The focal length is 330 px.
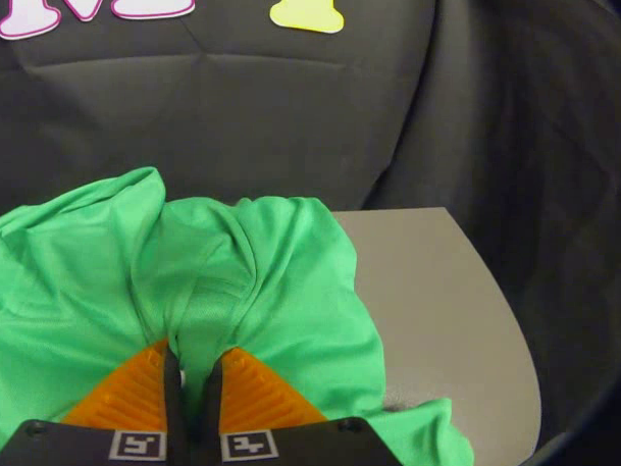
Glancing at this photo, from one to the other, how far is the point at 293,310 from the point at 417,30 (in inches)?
29.48

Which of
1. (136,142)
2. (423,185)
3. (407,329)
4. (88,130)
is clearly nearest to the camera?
(407,329)

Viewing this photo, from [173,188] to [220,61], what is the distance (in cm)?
32.2

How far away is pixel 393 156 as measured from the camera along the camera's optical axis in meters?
0.82

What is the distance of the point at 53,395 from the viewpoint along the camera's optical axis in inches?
3.55

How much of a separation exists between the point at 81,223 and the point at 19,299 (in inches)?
2.60

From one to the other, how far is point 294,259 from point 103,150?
21.87 inches

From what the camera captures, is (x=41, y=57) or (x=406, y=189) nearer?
(x=41, y=57)

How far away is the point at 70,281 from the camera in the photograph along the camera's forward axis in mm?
133

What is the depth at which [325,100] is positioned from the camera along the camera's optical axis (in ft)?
2.15

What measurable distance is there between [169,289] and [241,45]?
55.1cm

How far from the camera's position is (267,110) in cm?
62.3

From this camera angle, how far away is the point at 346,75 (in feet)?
2.06

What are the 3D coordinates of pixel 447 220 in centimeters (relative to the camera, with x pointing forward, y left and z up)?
(31.0, -13.7, 1.1)

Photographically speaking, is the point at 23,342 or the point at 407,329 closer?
the point at 23,342

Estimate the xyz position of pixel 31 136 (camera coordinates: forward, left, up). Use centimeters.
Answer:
(43.7, 50.8, 21.0)

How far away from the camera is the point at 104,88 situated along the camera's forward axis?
1.477 feet

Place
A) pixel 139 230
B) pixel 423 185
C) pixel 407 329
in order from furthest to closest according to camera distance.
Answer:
1. pixel 423 185
2. pixel 407 329
3. pixel 139 230

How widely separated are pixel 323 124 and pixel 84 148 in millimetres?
504

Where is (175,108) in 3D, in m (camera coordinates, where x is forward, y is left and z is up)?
(0.541, 0.237, 0.267)

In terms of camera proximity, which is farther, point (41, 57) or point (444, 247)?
point (41, 57)

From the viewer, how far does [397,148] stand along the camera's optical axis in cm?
80.0

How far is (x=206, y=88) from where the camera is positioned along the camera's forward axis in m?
0.54
